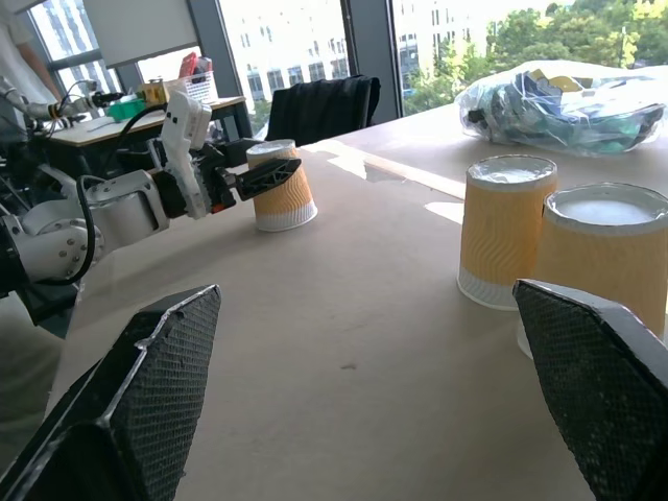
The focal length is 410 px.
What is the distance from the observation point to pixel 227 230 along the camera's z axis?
1.567 ft

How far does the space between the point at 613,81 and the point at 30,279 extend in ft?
2.12

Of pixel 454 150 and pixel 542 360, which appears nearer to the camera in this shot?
pixel 542 360

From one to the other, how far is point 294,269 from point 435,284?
12.4cm

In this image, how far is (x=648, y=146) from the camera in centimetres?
48.2

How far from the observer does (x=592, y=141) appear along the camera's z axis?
1.579 feet

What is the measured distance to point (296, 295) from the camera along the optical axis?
0.33 metres

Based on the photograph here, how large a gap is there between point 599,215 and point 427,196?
26.2 centimetres

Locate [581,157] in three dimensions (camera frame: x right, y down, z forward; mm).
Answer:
(305, -113, 492)

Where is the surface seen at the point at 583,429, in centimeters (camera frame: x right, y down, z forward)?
(4.6, 3.3, 7.4)

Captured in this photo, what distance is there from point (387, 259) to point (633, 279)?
0.630 ft

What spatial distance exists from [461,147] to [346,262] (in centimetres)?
33.2

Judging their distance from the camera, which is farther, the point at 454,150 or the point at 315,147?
the point at 315,147

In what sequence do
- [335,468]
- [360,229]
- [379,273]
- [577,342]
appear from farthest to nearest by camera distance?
[360,229] → [379,273] → [335,468] → [577,342]

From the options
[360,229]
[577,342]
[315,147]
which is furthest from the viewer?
[315,147]

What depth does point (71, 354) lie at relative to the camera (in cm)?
31.6

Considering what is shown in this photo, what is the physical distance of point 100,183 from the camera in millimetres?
382

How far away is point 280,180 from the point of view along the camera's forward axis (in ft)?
1.34

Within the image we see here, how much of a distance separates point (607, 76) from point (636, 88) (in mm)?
55

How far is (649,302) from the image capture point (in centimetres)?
19.5

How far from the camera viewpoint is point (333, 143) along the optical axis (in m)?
0.74

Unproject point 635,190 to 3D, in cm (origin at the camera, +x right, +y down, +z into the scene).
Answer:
(15.4, -3.0, 20.5)

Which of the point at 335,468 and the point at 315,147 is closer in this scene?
the point at 335,468
